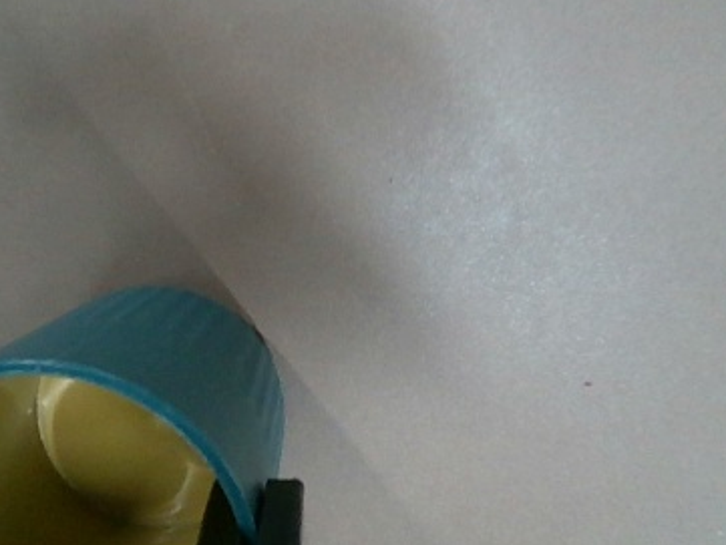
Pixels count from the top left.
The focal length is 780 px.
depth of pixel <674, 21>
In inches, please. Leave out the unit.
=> 8.0
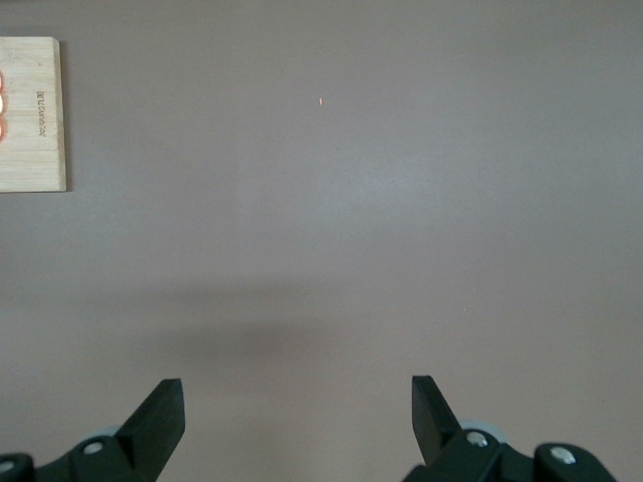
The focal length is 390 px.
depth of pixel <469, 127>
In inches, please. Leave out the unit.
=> 24.5
